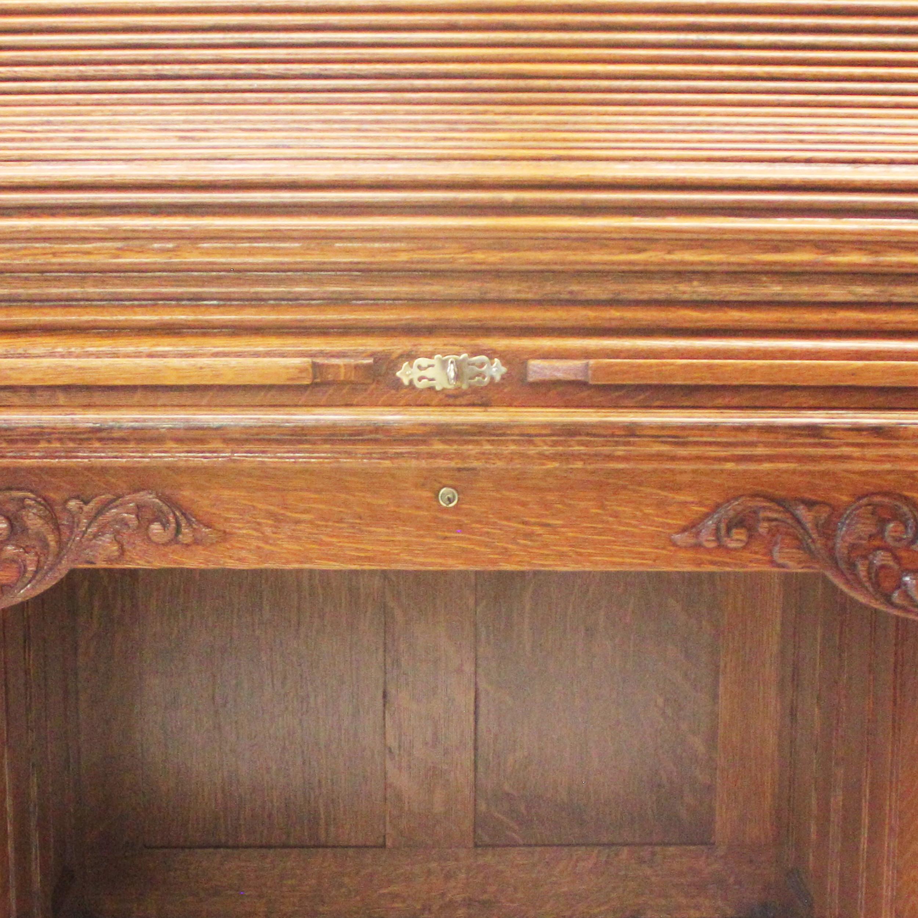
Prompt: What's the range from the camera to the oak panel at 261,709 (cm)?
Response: about 195.3 centimetres

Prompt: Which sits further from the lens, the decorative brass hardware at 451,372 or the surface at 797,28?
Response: the surface at 797,28

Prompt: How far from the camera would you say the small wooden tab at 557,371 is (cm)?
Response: about 141.2 centimetres

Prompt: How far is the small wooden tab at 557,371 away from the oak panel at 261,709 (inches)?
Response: about 29.3 inches

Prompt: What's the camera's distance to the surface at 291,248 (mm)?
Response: about 1407 millimetres

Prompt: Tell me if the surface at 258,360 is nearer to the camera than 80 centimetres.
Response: nope

